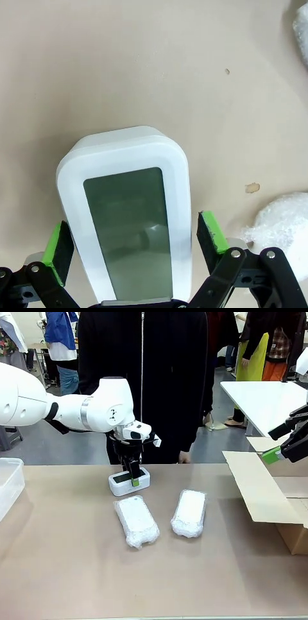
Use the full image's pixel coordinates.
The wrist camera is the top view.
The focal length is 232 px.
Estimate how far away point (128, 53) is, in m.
0.140
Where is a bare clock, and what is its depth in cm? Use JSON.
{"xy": [123, 212], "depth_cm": 12.1}
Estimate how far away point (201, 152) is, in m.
0.163
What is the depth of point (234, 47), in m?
0.140
